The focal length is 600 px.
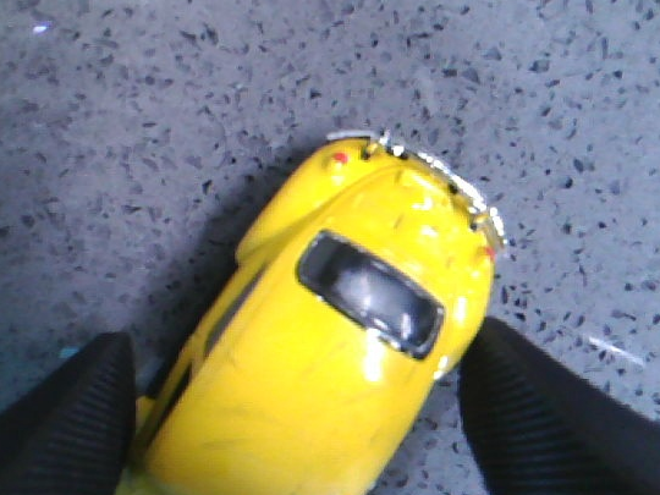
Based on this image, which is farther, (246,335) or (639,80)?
(639,80)

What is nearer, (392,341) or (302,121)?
(392,341)

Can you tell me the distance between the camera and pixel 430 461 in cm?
14.1

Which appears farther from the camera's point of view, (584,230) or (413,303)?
(584,230)

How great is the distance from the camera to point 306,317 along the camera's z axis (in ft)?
0.319

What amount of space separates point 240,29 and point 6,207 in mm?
66

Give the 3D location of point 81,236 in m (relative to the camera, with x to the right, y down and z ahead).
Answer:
(-0.056, -0.002, 0.134)

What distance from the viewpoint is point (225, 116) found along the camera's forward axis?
4.94 inches

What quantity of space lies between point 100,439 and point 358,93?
0.260 ft

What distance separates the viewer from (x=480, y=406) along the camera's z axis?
10.5cm

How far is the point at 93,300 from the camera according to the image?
13.7 cm

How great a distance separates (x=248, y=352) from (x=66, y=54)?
0.253 ft

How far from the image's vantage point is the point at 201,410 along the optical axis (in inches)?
3.87

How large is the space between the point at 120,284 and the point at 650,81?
119 mm

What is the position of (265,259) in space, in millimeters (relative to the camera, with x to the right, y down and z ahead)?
(-11, 2, 105)

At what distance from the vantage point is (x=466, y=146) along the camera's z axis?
0.124 m

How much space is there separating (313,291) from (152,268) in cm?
5.2

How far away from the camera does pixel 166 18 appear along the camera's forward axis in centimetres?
12.1

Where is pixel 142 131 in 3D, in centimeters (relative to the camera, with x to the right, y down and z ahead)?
(-4.1, -2.5, 12.7)

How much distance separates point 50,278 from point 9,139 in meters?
0.032

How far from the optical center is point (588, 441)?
0.075 metres
